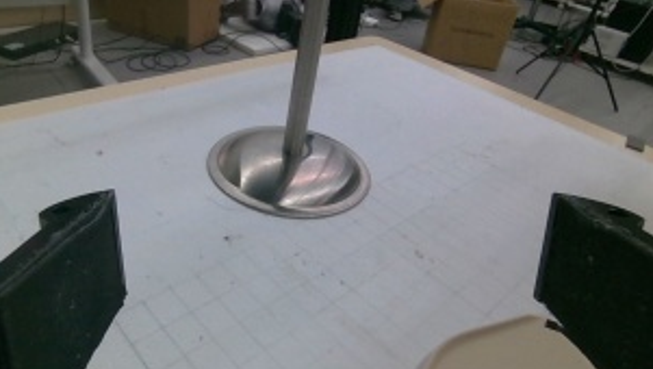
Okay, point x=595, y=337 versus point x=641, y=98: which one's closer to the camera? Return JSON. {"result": "point x=595, y=337"}
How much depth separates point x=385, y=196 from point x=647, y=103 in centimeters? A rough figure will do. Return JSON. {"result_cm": 236}
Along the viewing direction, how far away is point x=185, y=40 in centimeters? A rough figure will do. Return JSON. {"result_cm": 232}
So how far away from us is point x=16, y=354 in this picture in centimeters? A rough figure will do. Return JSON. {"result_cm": 5}
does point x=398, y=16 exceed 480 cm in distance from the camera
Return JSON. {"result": false}
